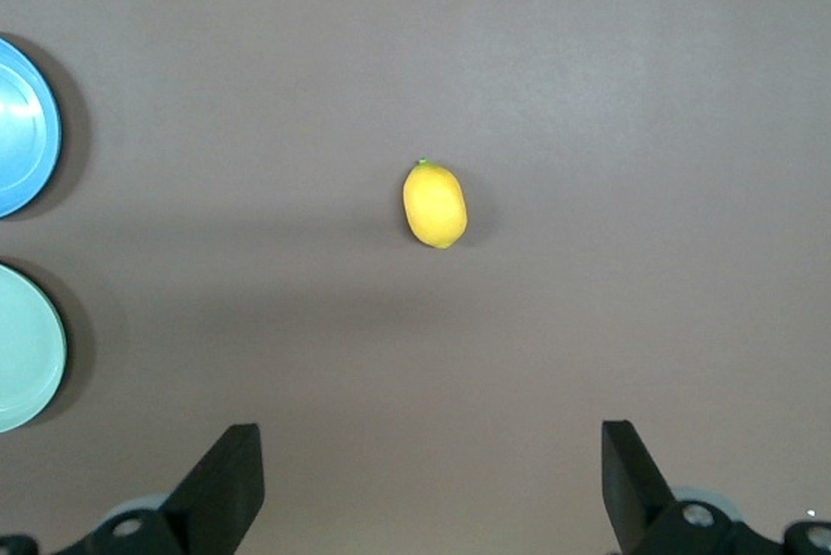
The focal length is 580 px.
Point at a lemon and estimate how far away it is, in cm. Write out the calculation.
Location: (435, 210)
Endpoints: (423, 159), (445, 247)
Apparent size = √((445 - 423)² + (247 - 159)²) = 91 px
Real size ≈ 9.4 cm
Distance from the camera = focal length · real size / apparent size = 580 · 9.4 / 91 = 59.9 cm
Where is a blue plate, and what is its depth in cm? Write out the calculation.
Location: (24, 115)
Endpoints: (25, 56), (25, 204)
Apparent size = 204 - 56 = 148 px
Real size ≈ 15.1 cm
Distance from the camera = focal length · real size / apparent size = 580 · 15.1 / 148 = 59.2 cm
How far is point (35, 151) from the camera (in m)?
0.60
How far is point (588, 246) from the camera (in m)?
0.63
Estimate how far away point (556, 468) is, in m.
0.66
